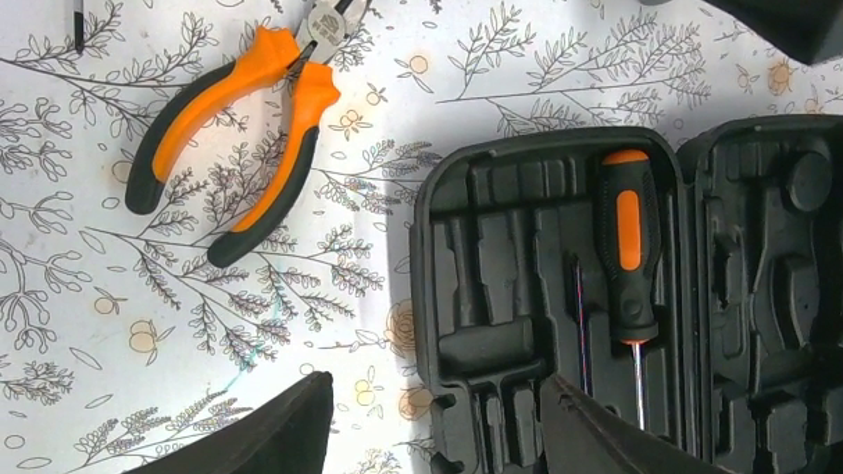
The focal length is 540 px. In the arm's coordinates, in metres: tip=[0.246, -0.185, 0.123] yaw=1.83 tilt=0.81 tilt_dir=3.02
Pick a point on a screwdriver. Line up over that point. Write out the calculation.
Screwdriver: at (628, 221)
Spot straight below the gripper: (350, 324)
Gap right in the image ~ 0.130 m
Gap up in the image ~ 0.048 m
Image right, in the arm's axes = (cos(yaw), sin(yaw)) = (cos(1.83), sin(1.83)) = (-0.256, 0.967)
Image up, in the arm's axes = (-sin(yaw), cos(yaw)) = (-0.967, -0.256)
Move = gap right * image right + gap up * image up = 0.130 * (-0.256, 0.967) + 0.048 * (-0.967, -0.256) = (-0.080, 0.113) m
New position = tip + move = (0.246, -0.185) + (-0.080, 0.113) = (0.166, -0.072) m
Distance to move = sqrt((-0.080)**2 + 0.113**2) = 0.138 m
Already lined up (within 0.02 m)? 0.138 >= 0.02, so no
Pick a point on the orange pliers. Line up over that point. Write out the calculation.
Orange pliers: at (279, 54)
Spot straight below the gripper: (350, 324)
Gap right in the image ~ -0.029 m
Gap up in the image ~ 0.112 m
Image right, in the arm's axes = (cos(yaw), sin(yaw)) = (cos(1.83), sin(1.83)) = (-0.256, 0.967)
Image up, in the arm's axes = (-sin(yaw), cos(yaw)) = (-0.967, -0.256)
Move = gap right * image right + gap up * image up = -0.029 * (-0.256, 0.967) + 0.112 * (-0.967, -0.256) = (-0.101, -0.057) m
New position = tip + move = (0.246, -0.185) + (-0.101, -0.057) = (0.145, -0.242) m
Distance to move = sqrt((-0.101)**2 + (-0.057)**2) = 0.116 m
Already lined up (within 0.02 m)? 0.116 >= 0.02, so no
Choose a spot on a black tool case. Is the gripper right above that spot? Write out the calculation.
Black tool case: at (760, 360)
Spot straight below the gripper: (350, 324)
Gap right in the image ~ 0.255 m
Gap up in the image ~ -0.036 m
Image right, in the arm's axes = (cos(yaw), sin(yaw)) = (cos(1.83), sin(1.83)) = (-0.256, 0.967)
Image up, in the arm's axes = (-sin(yaw), cos(yaw)) = (-0.967, -0.256)
Move = gap right * image right + gap up * image up = 0.255 * (-0.256, 0.967) + (-0.036) * (-0.967, -0.256) = (-0.030, 0.256) m
New position = tip + move = (0.246, -0.185) + (-0.030, 0.256) = (0.216, 0.071) m
Distance to move = sqrt((-0.030)**2 + 0.256**2) = 0.258 m
Lined up (within 0.02 m)? 0.258 >= 0.02, so no
